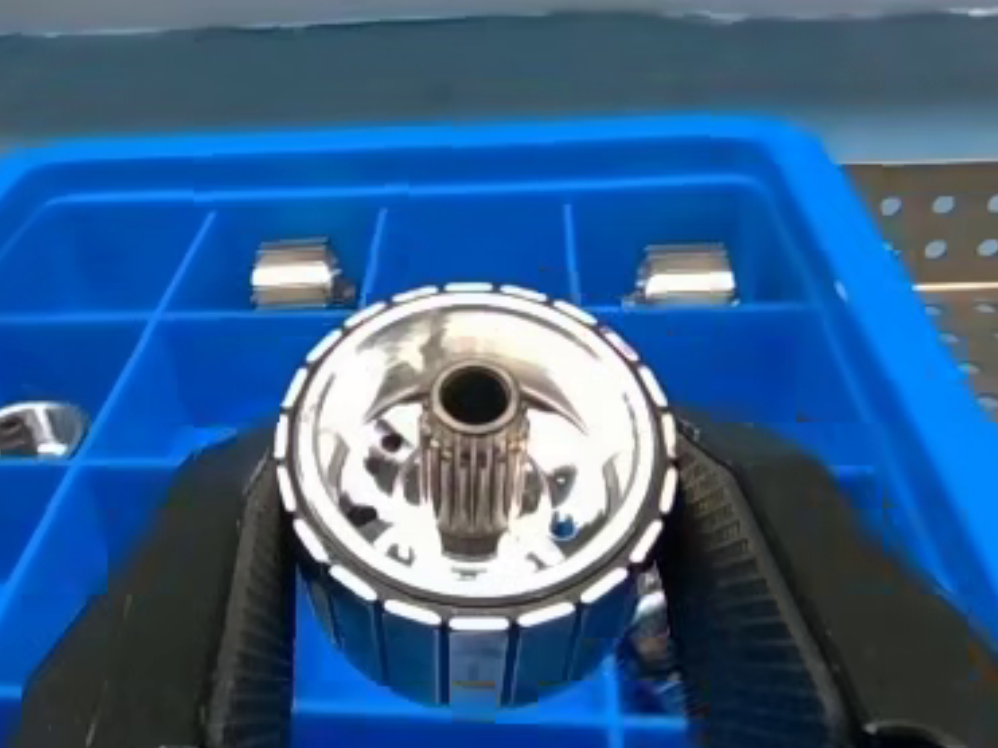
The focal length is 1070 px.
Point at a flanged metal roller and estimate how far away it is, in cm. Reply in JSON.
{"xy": [477, 442], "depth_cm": 8.6}
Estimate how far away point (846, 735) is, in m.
0.061
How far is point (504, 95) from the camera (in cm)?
48.1
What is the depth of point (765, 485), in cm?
7.8
